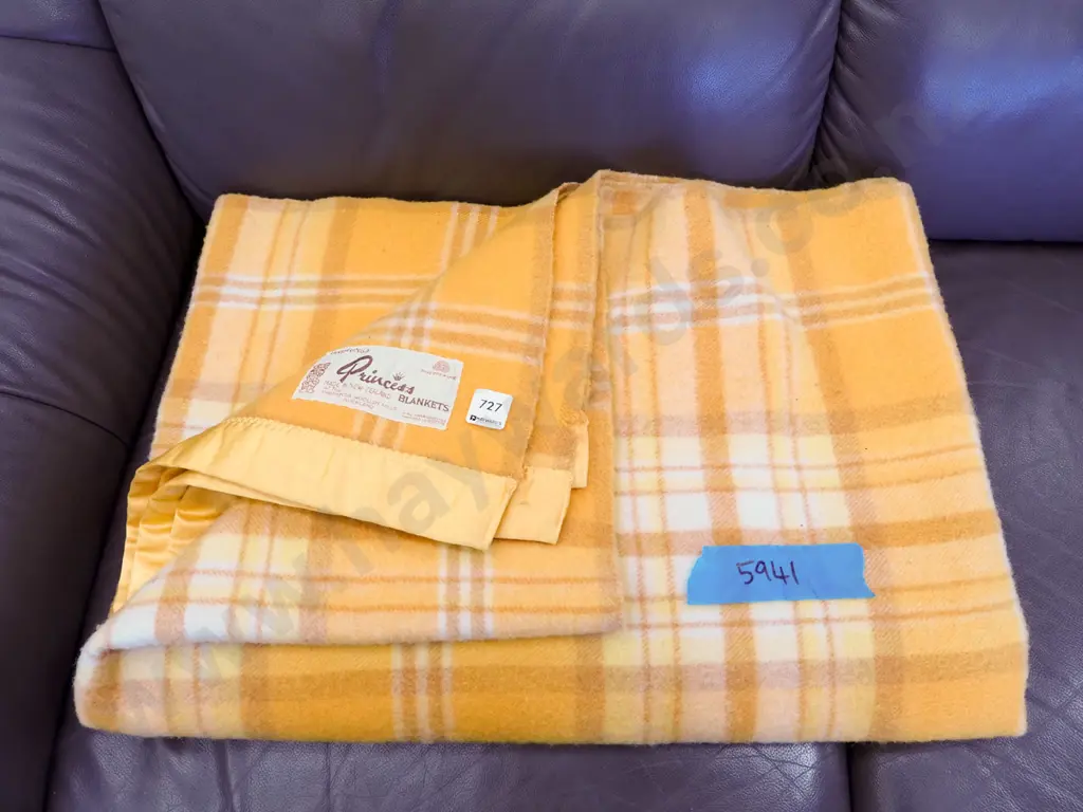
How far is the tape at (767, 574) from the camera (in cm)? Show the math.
Opposite edges: (688, 576), (865, 571)
Actual span ≈ 14.2 cm
Span in the image = √((865 − 688)² + (576 − 571)²) = 177 px
Focal length ≈ 880 px
Distance from the camera = focal length × actual span ÷ span in the image = 880 × 14.2 ÷ 177 = 70.6 cm
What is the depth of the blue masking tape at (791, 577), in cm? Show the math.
Opposite edges: (688, 576), (865, 571)
Actual span ≈ 14.2 cm
Span in the image = √((865 − 688)² + (576 − 571)²) = 177 px
Distance from the camera = focal length × actual span ÷ span in the image = 880 × 14.2 ÷ 177 = 70.6 cm
